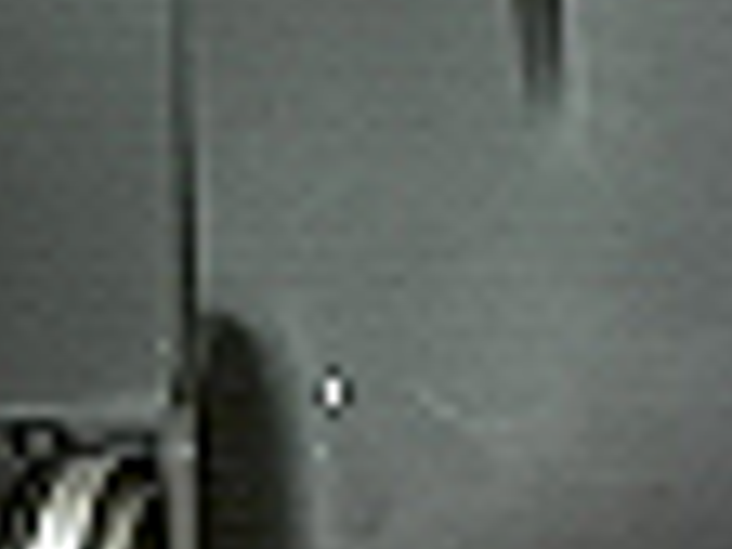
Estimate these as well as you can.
Prompt: Depth to the surface at (x=542, y=84), please.
Response: Roughly 42 cm

Prompt: Along the viewing direction, how far away is the surface at (x=45, y=385)?
Response: Roughly 46 cm

Prompt: depth of the surface at (x=333, y=150)
Response: Roughly 43 cm

Prompt: Find the real distance, not the image one, between the surface at (x=673, y=398) and the surface at (x=333, y=150).
Response: Roughly 14 cm

Prompt: Does the surface at (x=725, y=281) lie beyond 23 cm of the camera? Write 1 for yes and 0 for no.
Response: 1

Prompt: How distant is the surface at (x=45, y=228) from the surface at (x=542, y=84)?
Response: Roughly 21 cm

Prompt: what is distance of the surface at (x=320, y=281) to the camera
Response: Roughly 42 cm

